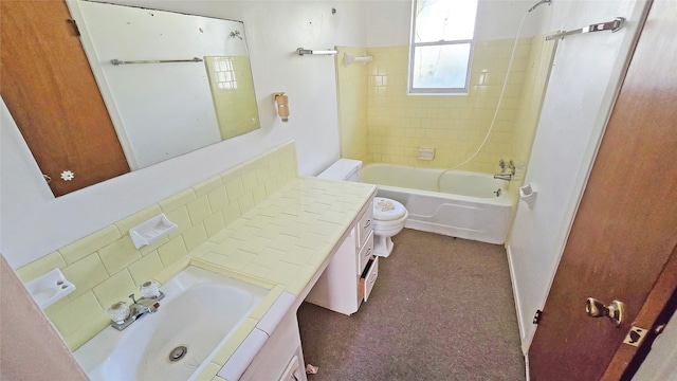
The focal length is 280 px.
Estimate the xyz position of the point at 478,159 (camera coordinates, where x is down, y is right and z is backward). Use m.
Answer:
(-0.33, 1.49, -2.96)

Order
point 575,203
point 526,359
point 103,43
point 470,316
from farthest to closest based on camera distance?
point 470,316, point 526,359, point 575,203, point 103,43

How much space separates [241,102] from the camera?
4.52ft

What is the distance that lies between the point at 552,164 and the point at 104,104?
76.6 inches

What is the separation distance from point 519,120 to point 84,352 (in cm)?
304

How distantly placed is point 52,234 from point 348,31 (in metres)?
2.45

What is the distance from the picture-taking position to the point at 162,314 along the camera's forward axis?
0.93 m

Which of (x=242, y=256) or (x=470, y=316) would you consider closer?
(x=242, y=256)

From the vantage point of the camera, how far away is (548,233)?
1395 mm

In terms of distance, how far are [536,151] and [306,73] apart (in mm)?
1593

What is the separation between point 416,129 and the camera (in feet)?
10.1

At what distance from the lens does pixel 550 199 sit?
141 centimetres

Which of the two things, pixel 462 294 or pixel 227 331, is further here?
pixel 462 294

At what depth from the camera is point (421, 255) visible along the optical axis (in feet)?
7.72

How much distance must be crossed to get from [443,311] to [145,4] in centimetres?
216

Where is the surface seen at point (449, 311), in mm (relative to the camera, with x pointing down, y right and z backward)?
(796, 727, -1823)

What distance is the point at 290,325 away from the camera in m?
0.99

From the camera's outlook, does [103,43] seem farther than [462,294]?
No

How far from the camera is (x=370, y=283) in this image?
1920 millimetres

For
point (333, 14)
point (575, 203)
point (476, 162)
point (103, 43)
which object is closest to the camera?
point (103, 43)

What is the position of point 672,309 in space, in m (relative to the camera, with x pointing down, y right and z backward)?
(0.24, 0.67, -0.56)

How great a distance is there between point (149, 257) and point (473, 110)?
114 inches

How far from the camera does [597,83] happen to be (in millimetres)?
1080
